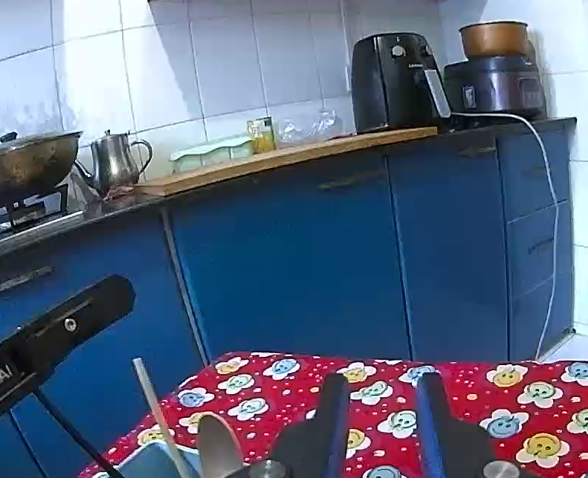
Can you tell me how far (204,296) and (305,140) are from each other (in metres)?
0.540

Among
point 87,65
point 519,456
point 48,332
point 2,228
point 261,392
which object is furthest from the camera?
point 87,65

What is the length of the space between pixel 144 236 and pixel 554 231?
3.933 feet

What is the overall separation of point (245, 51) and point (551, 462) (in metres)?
1.290

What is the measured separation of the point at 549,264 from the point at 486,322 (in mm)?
344

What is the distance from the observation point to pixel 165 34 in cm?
116.6

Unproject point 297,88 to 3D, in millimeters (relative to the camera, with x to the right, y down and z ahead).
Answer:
(0, -467, 1366)

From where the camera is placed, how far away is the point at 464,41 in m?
1.301

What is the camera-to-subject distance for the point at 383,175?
3.061 ft

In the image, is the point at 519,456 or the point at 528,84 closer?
the point at 519,456

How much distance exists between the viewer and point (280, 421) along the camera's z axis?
40.7 centimetres

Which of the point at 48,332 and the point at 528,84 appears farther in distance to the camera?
the point at 528,84

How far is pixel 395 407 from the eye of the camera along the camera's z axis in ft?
1.269

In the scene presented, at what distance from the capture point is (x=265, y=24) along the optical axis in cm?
129.1

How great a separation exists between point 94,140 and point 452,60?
51.89 inches

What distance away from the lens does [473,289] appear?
1116 millimetres

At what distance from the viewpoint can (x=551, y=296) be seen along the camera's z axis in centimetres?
131.7

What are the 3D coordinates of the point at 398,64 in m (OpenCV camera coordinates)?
(0.263, -0.474, 1.142)

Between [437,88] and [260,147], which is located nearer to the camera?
[437,88]

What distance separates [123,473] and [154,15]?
1.236 metres

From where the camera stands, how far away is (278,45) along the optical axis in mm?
1322

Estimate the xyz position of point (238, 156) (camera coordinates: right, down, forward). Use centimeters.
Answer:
(-15.0, -21.9, 120.1)

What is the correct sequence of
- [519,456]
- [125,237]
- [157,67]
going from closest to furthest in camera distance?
1. [519,456]
2. [125,237]
3. [157,67]
